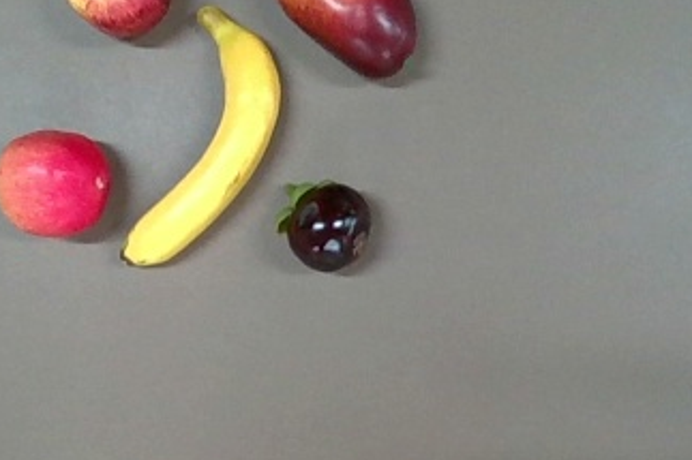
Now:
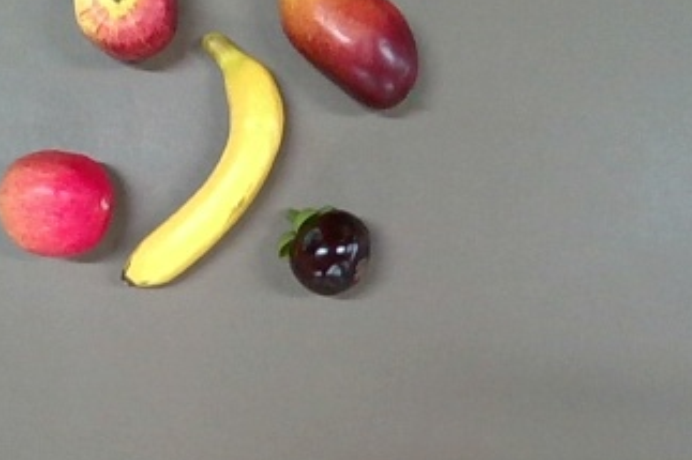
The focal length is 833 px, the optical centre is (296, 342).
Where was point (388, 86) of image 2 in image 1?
[385, 55]
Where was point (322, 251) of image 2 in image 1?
[319, 226]
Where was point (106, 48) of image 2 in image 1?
[98, 24]
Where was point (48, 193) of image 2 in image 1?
[41, 173]
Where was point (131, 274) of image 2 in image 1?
[130, 254]
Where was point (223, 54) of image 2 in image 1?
[218, 27]
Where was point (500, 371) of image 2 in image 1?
[509, 347]
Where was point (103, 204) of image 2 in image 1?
[98, 183]
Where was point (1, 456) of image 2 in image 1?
[8, 438]
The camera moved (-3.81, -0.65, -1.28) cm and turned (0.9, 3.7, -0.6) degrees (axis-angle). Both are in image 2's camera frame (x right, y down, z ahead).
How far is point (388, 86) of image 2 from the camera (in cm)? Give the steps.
Match in image 1: (385, 55)
Lens distortion: small
With the camera's turn undone = (385, 55) rotated by (-0.9, -3.7, 0.6) degrees = (333, 72)
Parallax in x = 333 - 388 = -55 px
Pixels from centre = 333 - 296 = 37 px
Depth = (focal length * move right - pixels from centre * move ahead) / parallax = (833 * (-3.81) - 37 * (-1.28)) / (-55) = (-3173.73 - (-47.36)) / (-55) = -3126.37 / (-55) = 56.8 cm
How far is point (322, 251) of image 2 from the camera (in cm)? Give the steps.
Match in image 1: (319, 226)
Lens distortion: small
With the camera's turn undone = (319, 226) rotated by (-0.9, -3.7, 0.6) degrees = (266, 239)
Parallax in x = 266 - 322 = -56 px
Pixels from centre = 266 - 296 = -30 px
Depth = (focal length * move right - pixels from centre * move ahead) / parallax = (833 * (-3.81) - (-30) * (-1.28)) / (-56) = (-3173.73 - 38.4) / (-56) = -3212.13 / (-56) = 57.4 cm
